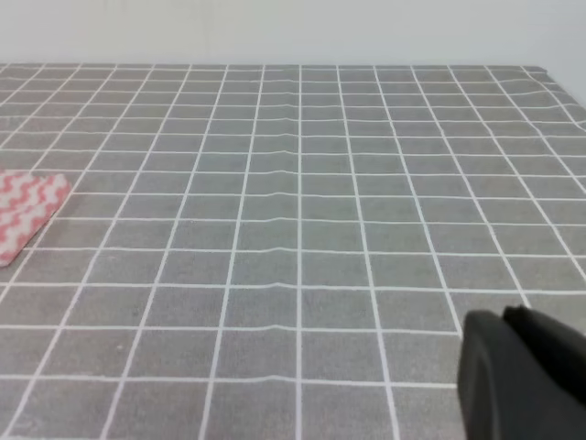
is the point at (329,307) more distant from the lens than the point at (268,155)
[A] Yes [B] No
B

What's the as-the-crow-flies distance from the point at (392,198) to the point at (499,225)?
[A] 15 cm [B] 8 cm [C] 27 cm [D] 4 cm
B

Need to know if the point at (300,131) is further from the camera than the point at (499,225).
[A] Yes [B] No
A

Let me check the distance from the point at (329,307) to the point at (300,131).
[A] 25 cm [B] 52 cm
A

